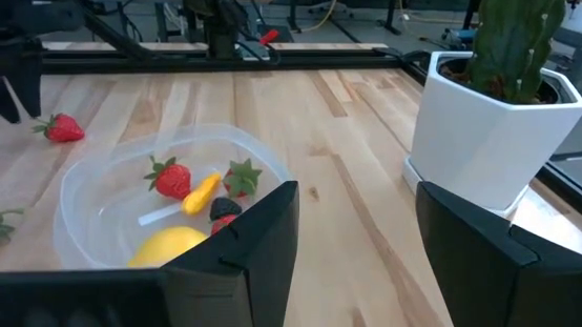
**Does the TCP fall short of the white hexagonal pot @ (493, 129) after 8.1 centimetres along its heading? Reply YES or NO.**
YES

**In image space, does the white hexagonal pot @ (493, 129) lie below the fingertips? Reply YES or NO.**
NO.

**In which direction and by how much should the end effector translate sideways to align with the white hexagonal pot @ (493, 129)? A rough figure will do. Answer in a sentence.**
The lateral offset of the white hexagonal pot @ (493, 129) from the gripper fingertips is 12 centimetres right.

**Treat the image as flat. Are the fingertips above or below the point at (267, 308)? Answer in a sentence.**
The fingertips appear above the point at (267, 308) in the image.

